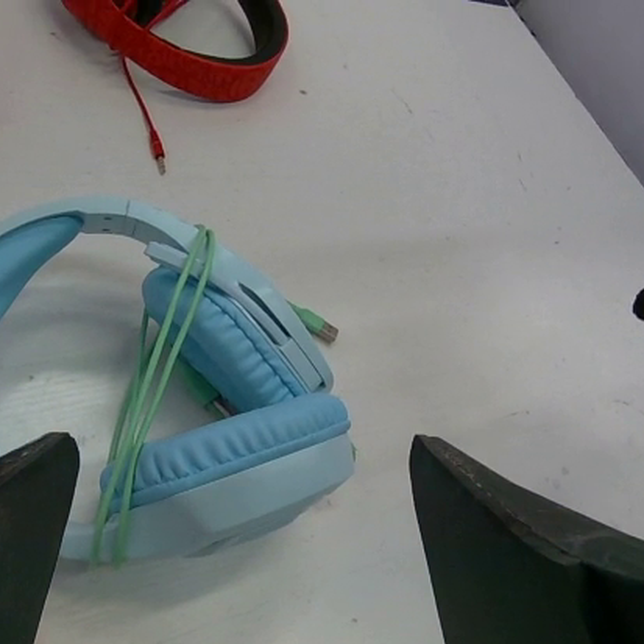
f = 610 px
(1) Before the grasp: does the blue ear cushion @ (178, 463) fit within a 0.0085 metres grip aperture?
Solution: no
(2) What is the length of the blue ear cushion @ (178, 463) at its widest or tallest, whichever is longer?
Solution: approx. 9.8 centimetres
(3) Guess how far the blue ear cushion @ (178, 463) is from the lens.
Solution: approx. 24.3 centimetres
